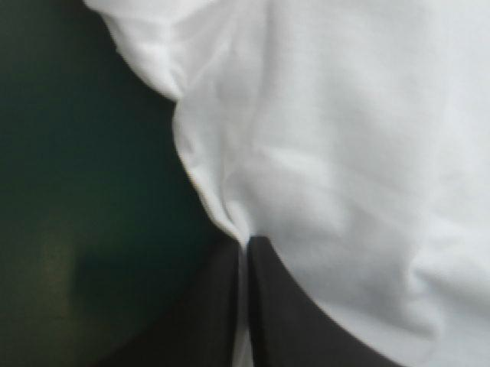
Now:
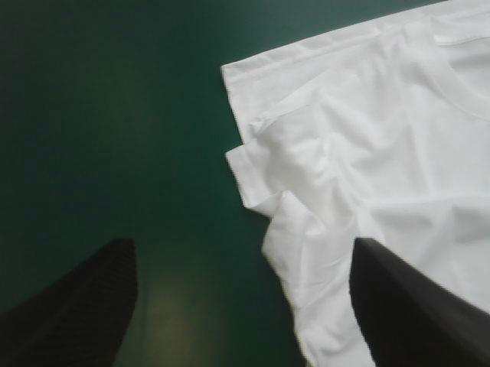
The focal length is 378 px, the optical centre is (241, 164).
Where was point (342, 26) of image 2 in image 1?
out of view
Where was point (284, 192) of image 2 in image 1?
out of view
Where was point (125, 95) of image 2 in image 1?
out of view
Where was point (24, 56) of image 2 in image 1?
out of view
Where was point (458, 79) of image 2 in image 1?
out of view
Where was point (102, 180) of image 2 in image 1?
out of view
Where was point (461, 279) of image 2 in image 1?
out of view
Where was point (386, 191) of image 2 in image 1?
out of view
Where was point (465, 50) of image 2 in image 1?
out of view
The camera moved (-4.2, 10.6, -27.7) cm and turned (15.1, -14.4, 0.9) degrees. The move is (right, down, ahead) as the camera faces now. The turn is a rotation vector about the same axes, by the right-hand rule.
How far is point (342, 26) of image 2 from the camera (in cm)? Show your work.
Match in image 1: out of view, so can't triangulate
Depth: about 38.8 cm
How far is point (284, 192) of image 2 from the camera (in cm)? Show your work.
Match in image 1: out of view, so can't triangulate
Depth: about 36.5 cm
